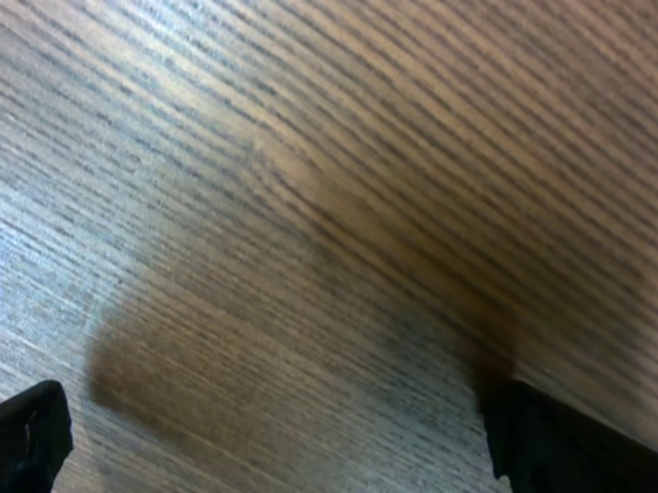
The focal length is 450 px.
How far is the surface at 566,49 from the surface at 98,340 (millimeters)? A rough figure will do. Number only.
112
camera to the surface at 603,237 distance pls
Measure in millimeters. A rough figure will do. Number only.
94
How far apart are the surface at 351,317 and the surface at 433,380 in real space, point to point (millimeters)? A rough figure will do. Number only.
24
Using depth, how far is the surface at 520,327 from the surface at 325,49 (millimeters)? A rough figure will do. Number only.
70
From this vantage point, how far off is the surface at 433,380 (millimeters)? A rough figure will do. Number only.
101
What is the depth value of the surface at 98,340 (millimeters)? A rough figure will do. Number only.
96
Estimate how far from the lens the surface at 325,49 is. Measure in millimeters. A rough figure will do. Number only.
84
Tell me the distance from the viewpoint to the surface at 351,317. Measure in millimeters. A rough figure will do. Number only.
97
